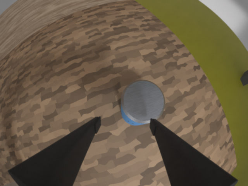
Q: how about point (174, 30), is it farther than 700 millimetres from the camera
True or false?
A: True
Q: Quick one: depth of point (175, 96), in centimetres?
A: 28.5 centimetres
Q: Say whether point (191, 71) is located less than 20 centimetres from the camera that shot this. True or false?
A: False
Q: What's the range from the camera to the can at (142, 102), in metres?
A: 0.164 metres
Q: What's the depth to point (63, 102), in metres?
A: 0.270 metres
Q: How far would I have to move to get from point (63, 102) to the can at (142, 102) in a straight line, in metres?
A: 0.228 metres
